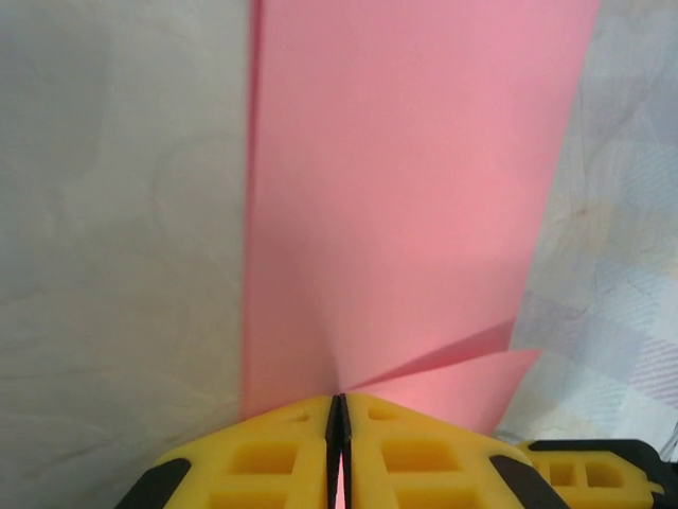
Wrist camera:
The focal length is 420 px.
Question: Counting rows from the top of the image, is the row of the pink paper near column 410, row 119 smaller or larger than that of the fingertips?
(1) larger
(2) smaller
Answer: 2

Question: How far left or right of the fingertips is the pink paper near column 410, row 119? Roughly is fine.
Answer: Right 15mm

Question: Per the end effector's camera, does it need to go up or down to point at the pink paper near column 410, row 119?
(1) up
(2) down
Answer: 1

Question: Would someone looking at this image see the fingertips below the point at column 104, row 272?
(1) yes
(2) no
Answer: 1

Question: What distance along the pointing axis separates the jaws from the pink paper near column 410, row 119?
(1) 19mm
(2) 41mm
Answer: 1

